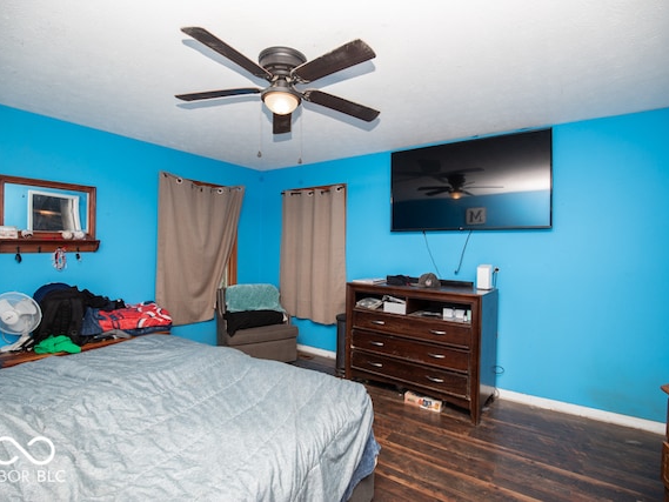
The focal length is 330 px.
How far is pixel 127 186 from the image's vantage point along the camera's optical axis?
345cm

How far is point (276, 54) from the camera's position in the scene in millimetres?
1638

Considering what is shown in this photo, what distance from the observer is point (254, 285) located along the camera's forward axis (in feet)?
13.7

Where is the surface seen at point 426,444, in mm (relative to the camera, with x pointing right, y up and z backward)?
(659, -1395, -2351)

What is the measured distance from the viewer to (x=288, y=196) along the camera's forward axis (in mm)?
4530

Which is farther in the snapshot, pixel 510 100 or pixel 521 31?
pixel 510 100

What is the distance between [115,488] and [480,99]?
2.95 metres

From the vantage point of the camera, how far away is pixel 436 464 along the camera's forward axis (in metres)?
2.12

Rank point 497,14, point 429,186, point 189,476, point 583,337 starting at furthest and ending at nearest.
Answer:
point 429,186 > point 583,337 > point 497,14 > point 189,476

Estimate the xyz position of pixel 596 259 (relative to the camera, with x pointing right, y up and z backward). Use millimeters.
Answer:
(2213, -70, -2764)

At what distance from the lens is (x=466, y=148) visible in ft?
10.5

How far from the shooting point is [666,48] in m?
1.78

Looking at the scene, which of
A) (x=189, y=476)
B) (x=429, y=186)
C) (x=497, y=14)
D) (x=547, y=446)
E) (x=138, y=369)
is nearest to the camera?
(x=189, y=476)

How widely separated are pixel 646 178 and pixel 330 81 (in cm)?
258

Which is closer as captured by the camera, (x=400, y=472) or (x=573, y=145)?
(x=400, y=472)

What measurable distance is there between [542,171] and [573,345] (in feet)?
5.07

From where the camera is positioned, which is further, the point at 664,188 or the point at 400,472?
the point at 664,188

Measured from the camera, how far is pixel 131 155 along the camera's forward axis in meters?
3.47

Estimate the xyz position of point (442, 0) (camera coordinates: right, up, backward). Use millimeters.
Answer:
(486, 1125, -1470)

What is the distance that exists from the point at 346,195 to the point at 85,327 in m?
2.96

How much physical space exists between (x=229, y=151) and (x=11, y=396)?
3022 mm

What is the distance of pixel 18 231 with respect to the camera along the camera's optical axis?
274cm

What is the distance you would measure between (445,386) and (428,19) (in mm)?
2636
